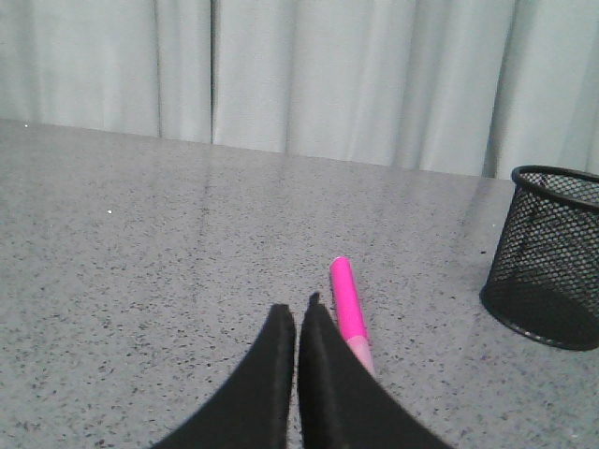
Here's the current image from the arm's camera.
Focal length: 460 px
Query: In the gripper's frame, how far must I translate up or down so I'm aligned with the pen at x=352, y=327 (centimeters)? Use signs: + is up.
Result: -8.7
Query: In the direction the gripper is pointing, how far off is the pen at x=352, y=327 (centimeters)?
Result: 12.6
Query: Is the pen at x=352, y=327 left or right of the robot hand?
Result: right
